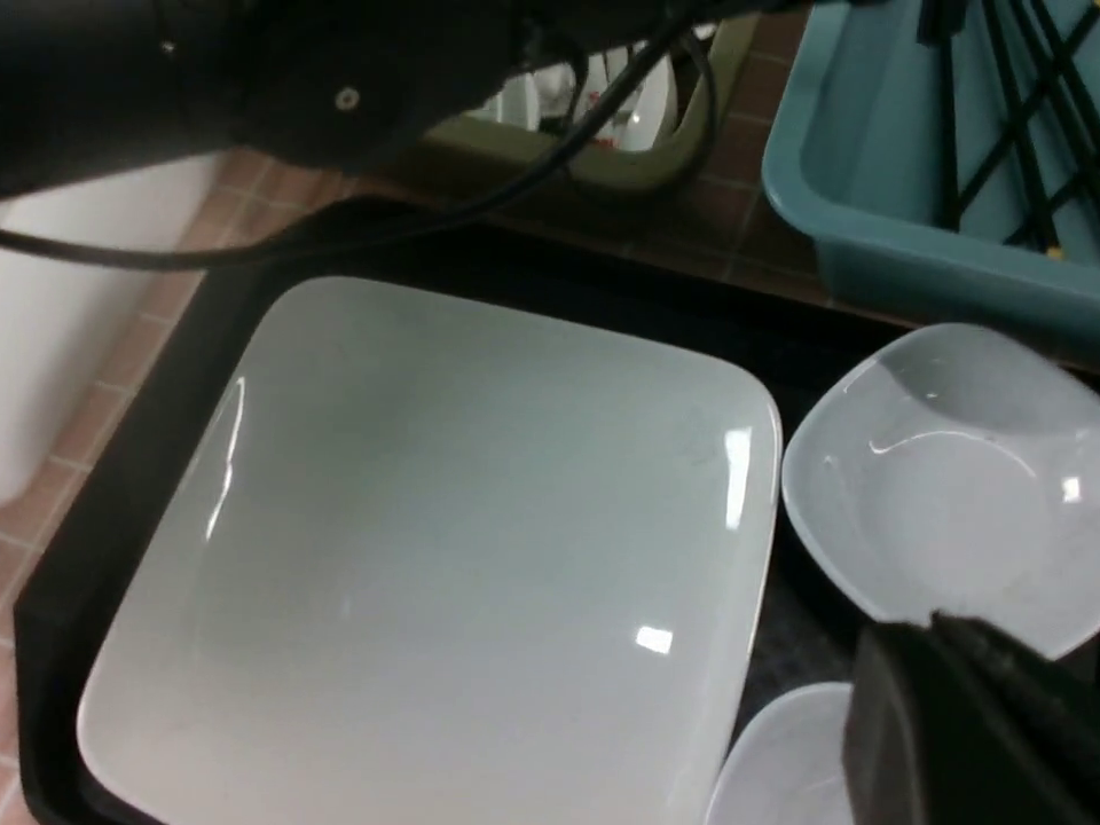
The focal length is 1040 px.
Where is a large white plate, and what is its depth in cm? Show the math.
Location: (431, 634)
Edges: (157, 528), (748, 655)
Size in the image = √((748 − 157)² + (655 − 528)²) = 604 px
Physical size ≈ 24.4 cm
Distance from the camera = focal length × physical size ÷ size in the image = 1040 × 24.4 ÷ 604 = 42.0 cm
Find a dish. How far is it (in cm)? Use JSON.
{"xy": [981, 500], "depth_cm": 41.3}
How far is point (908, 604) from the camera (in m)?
0.388
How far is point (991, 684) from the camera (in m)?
0.095
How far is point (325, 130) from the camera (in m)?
0.268
